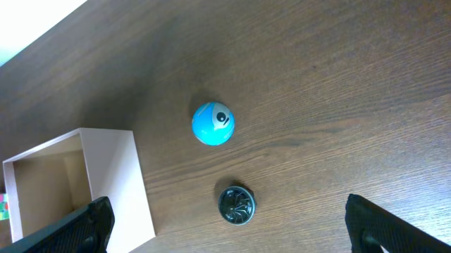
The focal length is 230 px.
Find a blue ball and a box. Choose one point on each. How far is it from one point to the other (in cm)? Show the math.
Blue ball: at (213, 119), depth ≈ 29.7 cm
Box: at (39, 179), depth ≈ 41.9 cm
Difference across the image ≈ 34.5 cm
Depth difference = 41.9 - 29.7 = 12.2 cm
Straight-line distance = √(difference across the image² + depth difference²) = √(34.5² + 12.2²) = 36.6 cm
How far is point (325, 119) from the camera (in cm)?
30.1
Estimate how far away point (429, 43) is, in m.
0.265
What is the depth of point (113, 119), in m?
0.434
